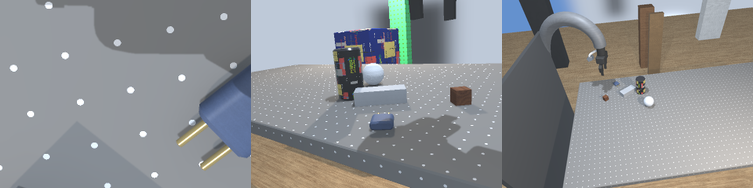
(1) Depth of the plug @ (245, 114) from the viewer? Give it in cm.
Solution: 26.8 centimeters or so.
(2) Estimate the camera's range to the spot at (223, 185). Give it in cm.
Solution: About 30.4 centimeters.
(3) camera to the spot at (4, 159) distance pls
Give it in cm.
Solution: 29.4 centimeters from the camera.
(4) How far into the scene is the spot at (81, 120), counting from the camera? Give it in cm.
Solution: It's 28.5 centimeters away.
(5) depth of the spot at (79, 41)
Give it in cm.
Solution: 26.6 centimeters.
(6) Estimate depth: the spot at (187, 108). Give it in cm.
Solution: Somewhere near 28.3 centimeters.
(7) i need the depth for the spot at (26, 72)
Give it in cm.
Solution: Roughly 27.3 centimeters from the viewpoint.
